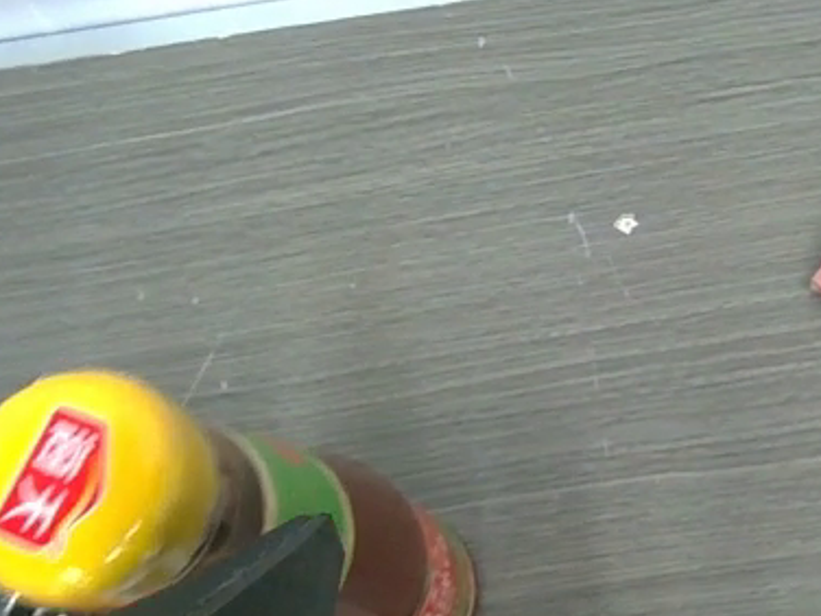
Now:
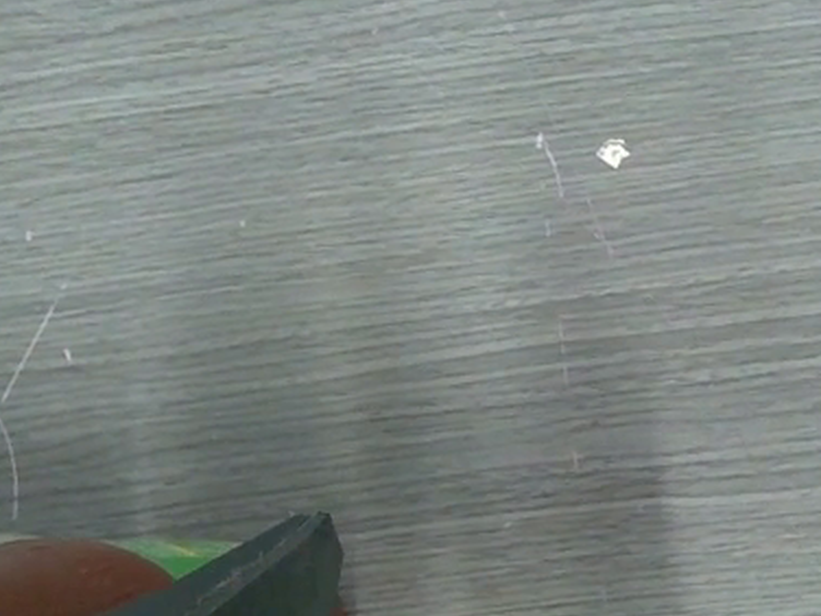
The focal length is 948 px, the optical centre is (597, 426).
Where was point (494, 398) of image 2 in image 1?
[543, 404]
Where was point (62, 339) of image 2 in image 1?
[219, 374]
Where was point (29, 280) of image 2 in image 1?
[196, 333]
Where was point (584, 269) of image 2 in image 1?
[607, 308]
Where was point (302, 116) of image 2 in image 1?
[396, 208]
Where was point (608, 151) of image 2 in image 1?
[622, 223]
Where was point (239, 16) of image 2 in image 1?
[348, 140]
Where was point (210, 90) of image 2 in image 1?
[328, 193]
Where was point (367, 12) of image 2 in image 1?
[442, 133]
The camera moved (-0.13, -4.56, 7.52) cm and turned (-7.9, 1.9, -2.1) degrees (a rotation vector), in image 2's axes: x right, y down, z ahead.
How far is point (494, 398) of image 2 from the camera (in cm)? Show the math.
Match in image 1: (543, 404)
Lens distortion: small
Without the rotation = (543, 404) rotated by (7.9, -1.9, 2.1) degrees = (514, 269)
Shift in y = 269 − 398 = -129 px
Pixels from centre = 269 − 426 = -157 px
Depth = (focal length × move down − pixels from centre × move ahead) / shift = (948 × (-4.56) − (-157) × 7.52) / (-129) = (-4322.88 − (-1180.64)) / (-129) = -3142.24 / (-129) = 24.4 cm
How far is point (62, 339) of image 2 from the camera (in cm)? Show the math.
Match in image 1: (219, 374)
Lens distortion: small
Without the rotation = (219, 374) rotated by (7.9, -1.9, 2.1) degrees = (179, 224)
Shift in x = 179 − 62 = 117 px
Pixels from centre = 179 − 597 = -418 px
Depth = (focal length × move right − pixels from centre × move ahead) / shift = (948 × (-0.13) − (-418) × 7.52) / 117 = (-123.24 − (-3143.36)) / 117 = 3020.12 / 117 = 25.8 cm
